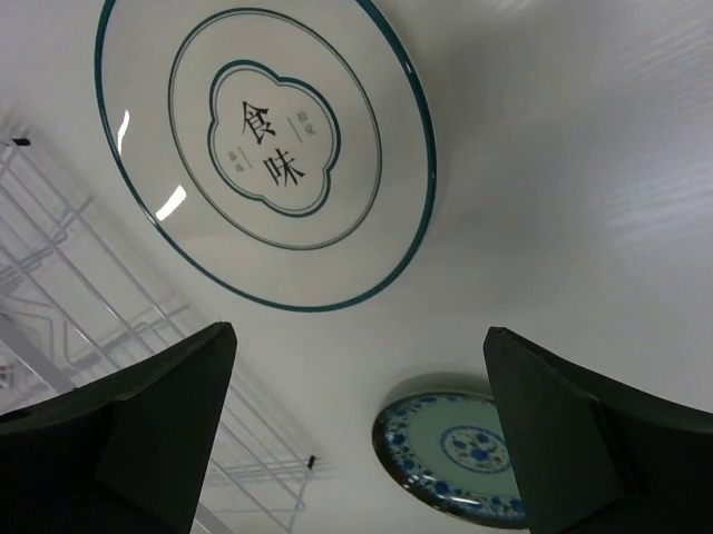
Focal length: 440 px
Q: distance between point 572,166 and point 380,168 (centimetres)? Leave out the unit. 9.2
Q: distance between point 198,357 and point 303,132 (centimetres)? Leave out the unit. 15.4
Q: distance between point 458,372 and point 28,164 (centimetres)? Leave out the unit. 35.8
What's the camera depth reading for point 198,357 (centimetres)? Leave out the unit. 11.7
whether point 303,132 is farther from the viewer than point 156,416 yes
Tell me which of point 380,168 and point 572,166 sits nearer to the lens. point 572,166
